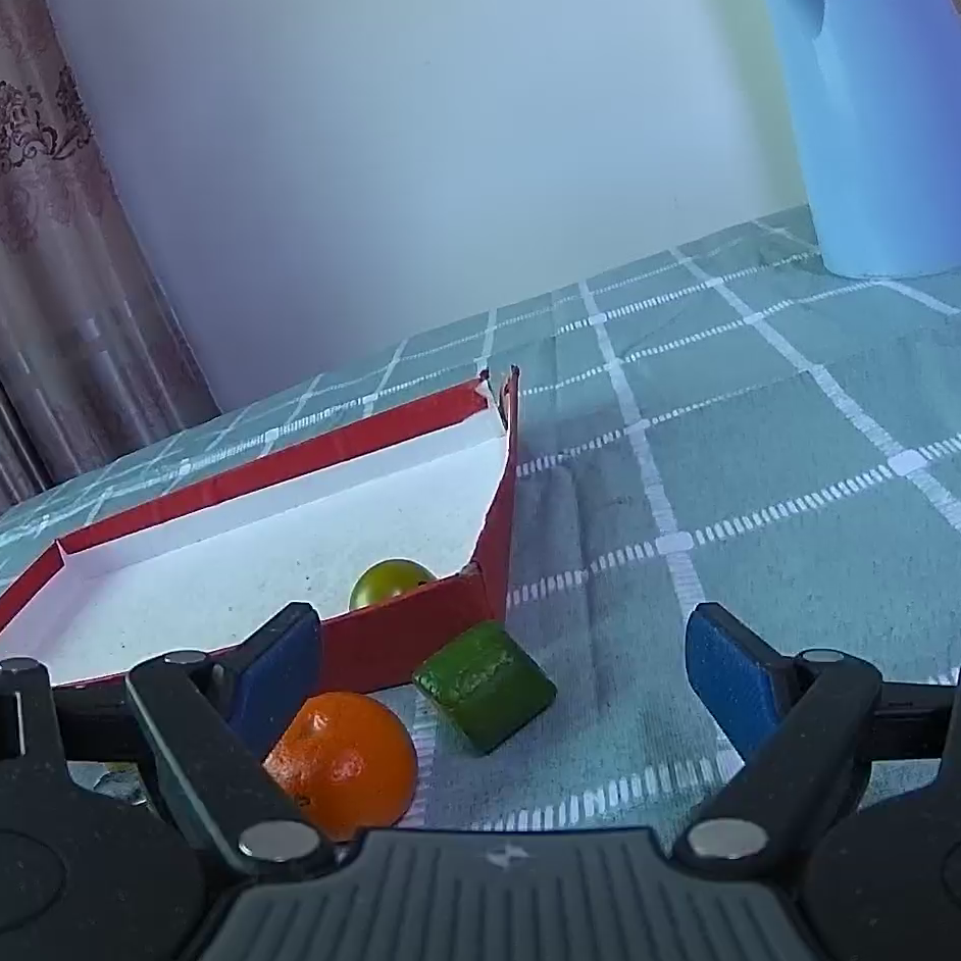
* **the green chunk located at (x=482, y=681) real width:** 2.8cm
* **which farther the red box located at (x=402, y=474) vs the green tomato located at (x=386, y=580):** the red box
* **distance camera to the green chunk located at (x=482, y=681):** 19.6cm
